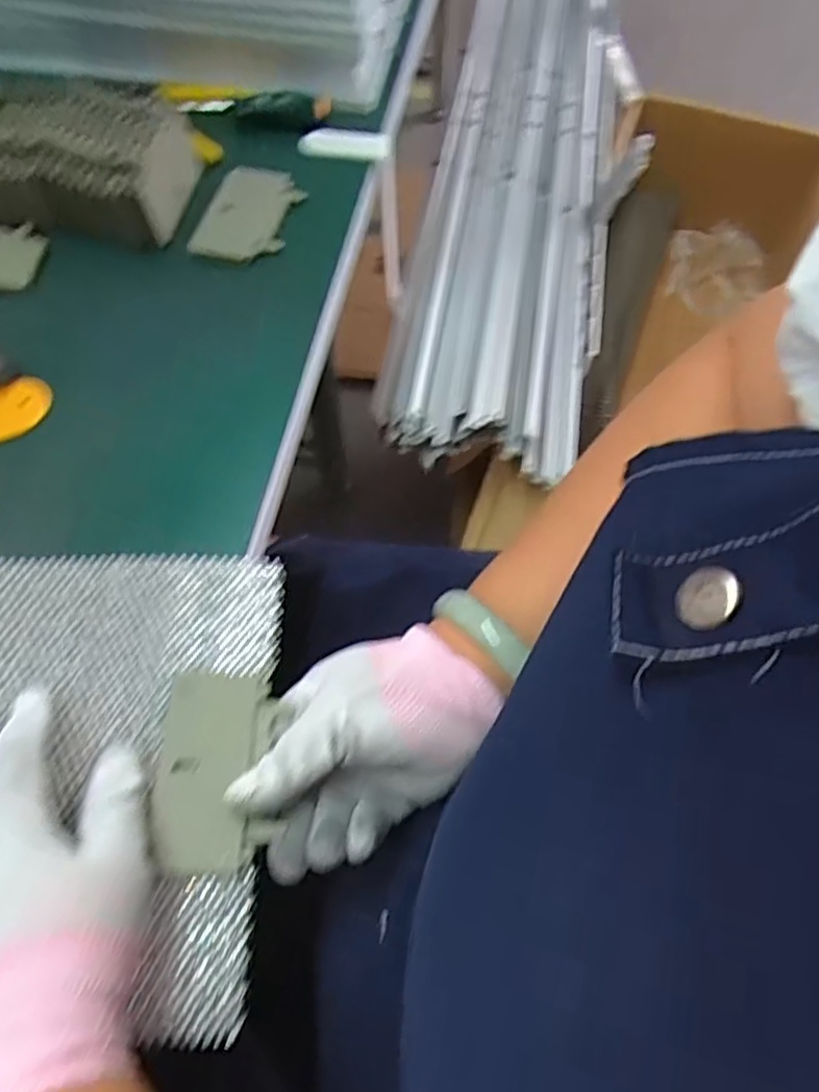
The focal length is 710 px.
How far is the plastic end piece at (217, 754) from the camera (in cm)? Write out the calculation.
Endpoints: (216, 673), (215, 876)
Actual span ≈ 9.0 cm
Span in pixels = sqrt((216 - 215)^2 + (876 - 673)^2) = 203 px
Distance from the camera = focal length * actual span / span in pixels = 710 * 9.0 / 203 = 31.5 cm
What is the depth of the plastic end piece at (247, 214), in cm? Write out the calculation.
Endpoints: (271, 169), (226, 261)
Actual span ≈ 6.9 cm
Span in pixels = sqrt((271 - 226)^2 + (261 - 169)^2) = 102 px
Distance from the camera = focal length * actual span / span in pixels = 710 * 6.9 / 102 = 48.0 cm
